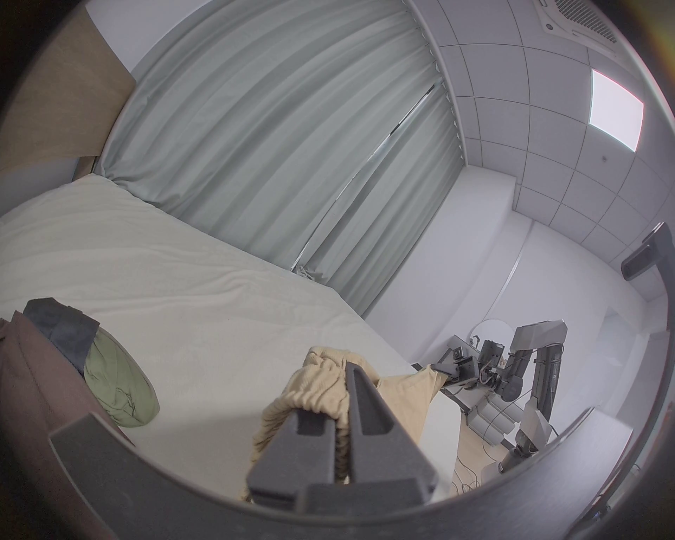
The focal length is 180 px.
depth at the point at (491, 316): 198 centimetres
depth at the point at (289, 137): 91 centimetres
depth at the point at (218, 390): 27 centimetres
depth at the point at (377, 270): 202 centimetres
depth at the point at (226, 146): 76 centimetres
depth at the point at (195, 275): 52 centimetres
